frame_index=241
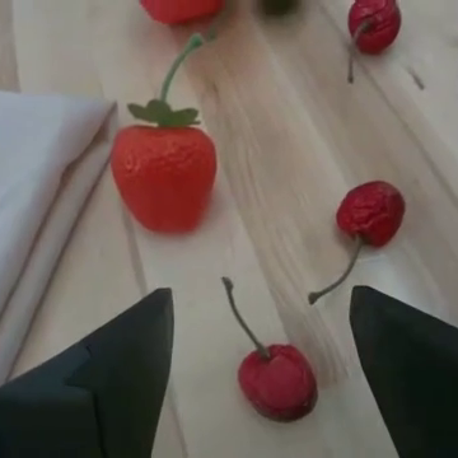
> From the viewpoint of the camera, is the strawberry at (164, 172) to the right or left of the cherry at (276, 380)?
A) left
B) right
A
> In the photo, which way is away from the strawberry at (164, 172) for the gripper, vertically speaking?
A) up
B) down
B
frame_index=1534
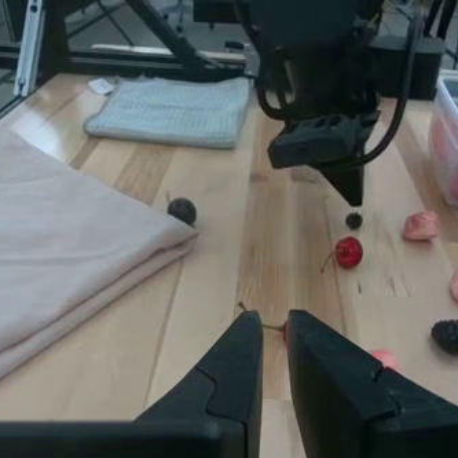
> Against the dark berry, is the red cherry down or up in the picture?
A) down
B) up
B
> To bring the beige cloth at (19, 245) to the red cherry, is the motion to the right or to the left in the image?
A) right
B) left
A
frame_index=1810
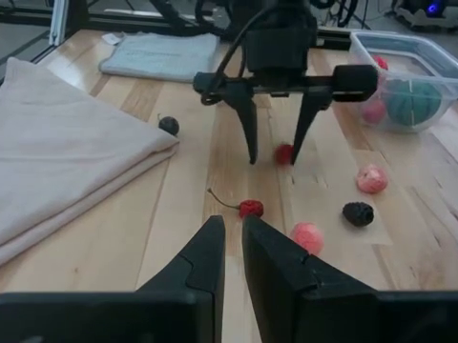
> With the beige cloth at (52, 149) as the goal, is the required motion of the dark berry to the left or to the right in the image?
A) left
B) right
A
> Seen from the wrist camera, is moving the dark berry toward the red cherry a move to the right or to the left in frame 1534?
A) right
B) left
B
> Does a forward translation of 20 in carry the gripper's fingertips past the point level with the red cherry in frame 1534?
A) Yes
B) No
A
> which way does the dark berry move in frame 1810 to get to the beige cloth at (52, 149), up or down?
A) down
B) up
B
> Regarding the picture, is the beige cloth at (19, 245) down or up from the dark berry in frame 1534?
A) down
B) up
B
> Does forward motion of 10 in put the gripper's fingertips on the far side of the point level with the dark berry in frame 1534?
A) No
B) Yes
B
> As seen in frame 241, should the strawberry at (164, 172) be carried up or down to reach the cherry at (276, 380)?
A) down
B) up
A
